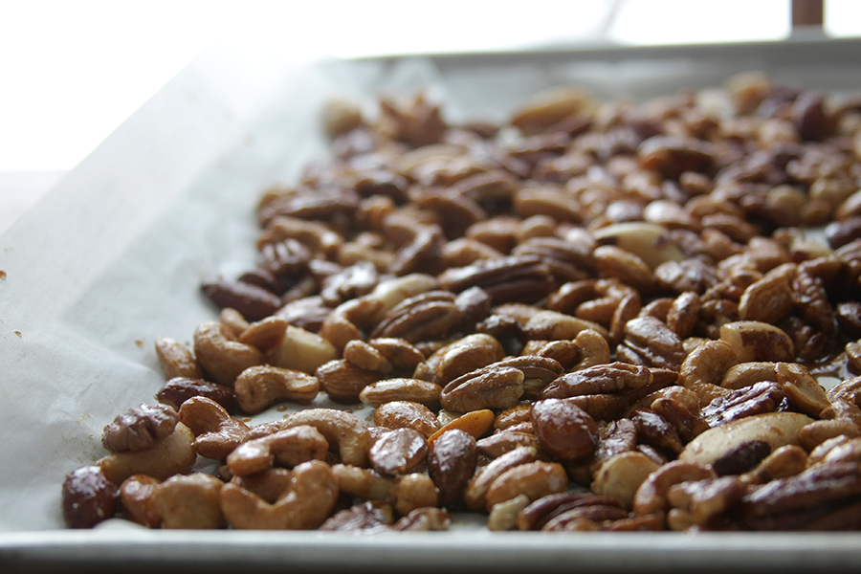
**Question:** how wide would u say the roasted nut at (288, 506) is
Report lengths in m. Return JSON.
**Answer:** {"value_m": 0.014}

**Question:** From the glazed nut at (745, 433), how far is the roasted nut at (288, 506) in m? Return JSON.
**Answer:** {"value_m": 0.112}

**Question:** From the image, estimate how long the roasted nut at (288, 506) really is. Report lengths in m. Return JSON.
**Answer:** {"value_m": 0.027}

